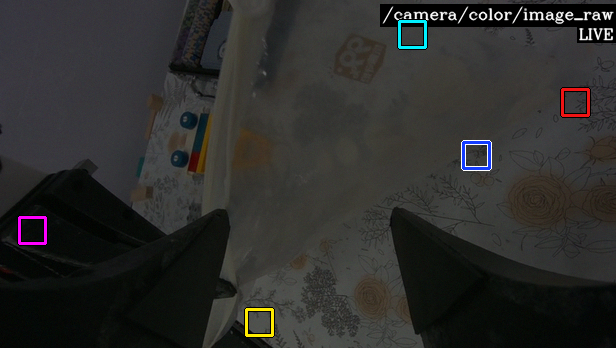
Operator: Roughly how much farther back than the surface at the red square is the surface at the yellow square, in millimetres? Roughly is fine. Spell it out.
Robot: one hundred sixty-four millimetres
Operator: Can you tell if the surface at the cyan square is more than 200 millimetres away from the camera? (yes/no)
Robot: yes
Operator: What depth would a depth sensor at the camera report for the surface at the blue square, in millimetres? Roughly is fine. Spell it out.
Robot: two hundred seventy-nine millimetres
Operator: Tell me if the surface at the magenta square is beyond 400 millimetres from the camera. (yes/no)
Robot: no
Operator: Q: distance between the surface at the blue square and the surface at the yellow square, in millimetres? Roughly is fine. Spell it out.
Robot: three hundred twenty-three millimetres
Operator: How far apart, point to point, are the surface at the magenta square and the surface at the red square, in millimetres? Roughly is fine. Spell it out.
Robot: three hundred seventy-two millimetres
